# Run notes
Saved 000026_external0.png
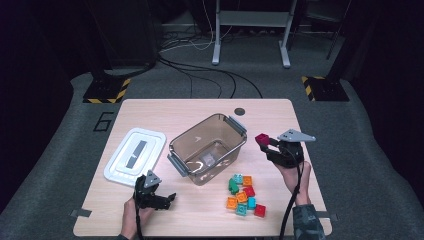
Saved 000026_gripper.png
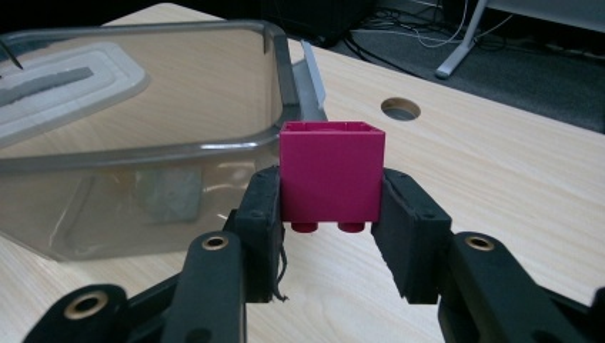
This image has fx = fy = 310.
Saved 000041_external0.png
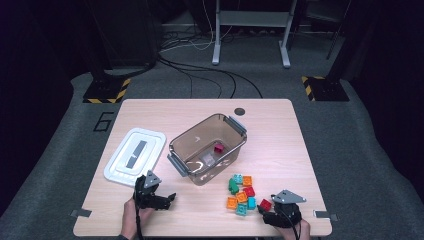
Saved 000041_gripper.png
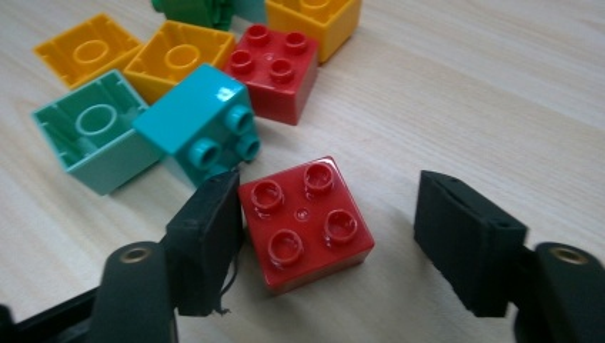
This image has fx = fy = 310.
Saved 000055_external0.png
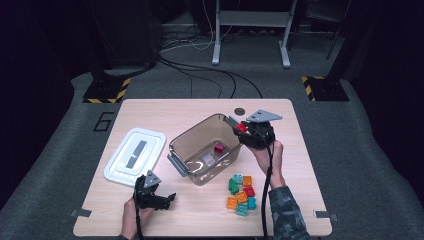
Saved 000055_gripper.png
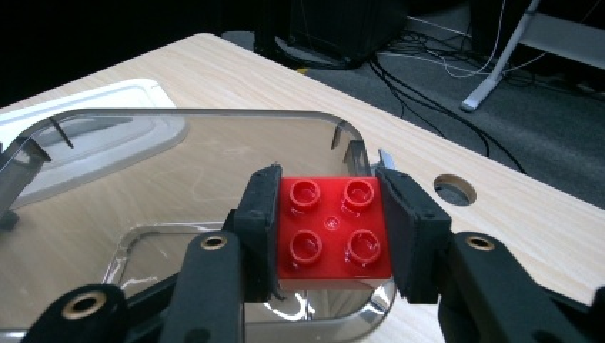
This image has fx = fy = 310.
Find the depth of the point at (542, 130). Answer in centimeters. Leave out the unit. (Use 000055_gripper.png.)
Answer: 151.1
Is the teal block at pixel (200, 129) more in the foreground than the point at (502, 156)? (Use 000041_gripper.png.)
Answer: yes
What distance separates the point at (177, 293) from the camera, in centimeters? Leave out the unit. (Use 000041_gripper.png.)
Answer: 6.4
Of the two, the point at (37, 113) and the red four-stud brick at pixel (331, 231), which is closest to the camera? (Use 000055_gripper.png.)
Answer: red four-stud brick at pixel (331, 231)
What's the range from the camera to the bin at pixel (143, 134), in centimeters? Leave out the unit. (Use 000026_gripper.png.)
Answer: 32.6
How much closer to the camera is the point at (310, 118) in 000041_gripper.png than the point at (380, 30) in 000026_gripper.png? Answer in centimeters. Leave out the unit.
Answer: 184.8
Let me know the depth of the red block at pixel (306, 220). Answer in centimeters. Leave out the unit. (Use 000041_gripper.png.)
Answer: 9.4
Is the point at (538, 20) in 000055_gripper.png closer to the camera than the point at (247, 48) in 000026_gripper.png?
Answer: no
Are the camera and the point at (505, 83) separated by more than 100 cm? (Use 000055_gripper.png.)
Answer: yes
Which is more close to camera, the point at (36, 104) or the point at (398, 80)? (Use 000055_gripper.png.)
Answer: point at (36, 104)
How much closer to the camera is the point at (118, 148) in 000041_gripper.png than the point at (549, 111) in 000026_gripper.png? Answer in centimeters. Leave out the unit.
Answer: 133.3
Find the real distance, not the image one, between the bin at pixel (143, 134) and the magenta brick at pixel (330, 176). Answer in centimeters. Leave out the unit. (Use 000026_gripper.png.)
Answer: 29.5
